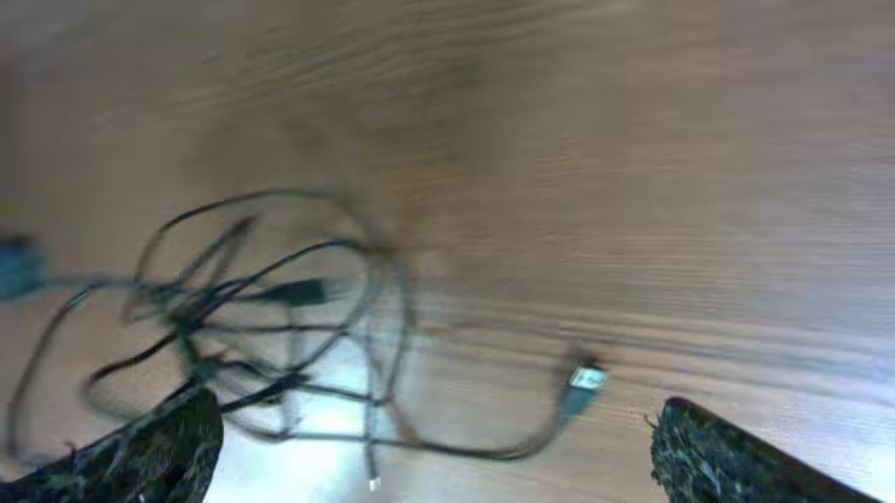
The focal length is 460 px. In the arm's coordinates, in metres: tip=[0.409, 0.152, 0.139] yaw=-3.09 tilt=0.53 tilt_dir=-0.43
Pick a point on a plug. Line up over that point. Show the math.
Plug: pixel (583, 377)
Spot straight below the gripper: (582, 272)
Error right in the picture ≈ 0.004 m
Error up in the picture ≈ -0.054 m
Picture right, in the arm's axes = (cos(yaw), sin(yaw)) = (cos(-3.09), sin(-3.09)) = (-0.999, -0.052)
Picture up, in the arm's axes = (-sin(yaw), cos(yaw)) = (0.052, -0.999)
Move = error right × picture right + error up × picture up = 0.004 × (-0.999, -0.052) + (-0.054) × (0.052, -0.999) = (-0.007, 0.054) m
Target = tip + move = (0.409, 0.152) + (-0.007, 0.054) = (0.402, 0.206) m
Length of the move = √((-0.007)² + 0.054²) = 0.054 m
Lined up before moving (within 0.02 m)? 0.054 ≥ 0.02, so no
